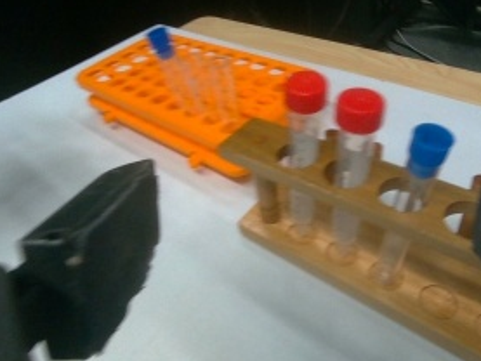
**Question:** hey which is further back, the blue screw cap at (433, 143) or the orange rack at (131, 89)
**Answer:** The orange rack is farther.

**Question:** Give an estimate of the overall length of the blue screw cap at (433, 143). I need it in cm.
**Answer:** It comes to about 2.2 cm.

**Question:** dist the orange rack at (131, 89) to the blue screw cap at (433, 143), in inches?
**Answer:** About 12.4 in apart.

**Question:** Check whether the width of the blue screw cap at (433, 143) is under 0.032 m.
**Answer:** yep

